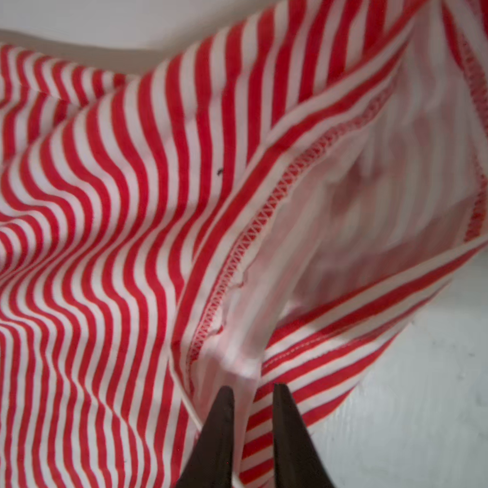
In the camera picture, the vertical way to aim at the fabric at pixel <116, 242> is up.
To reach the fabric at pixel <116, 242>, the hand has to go left.
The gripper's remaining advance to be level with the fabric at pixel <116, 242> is 5 cm.
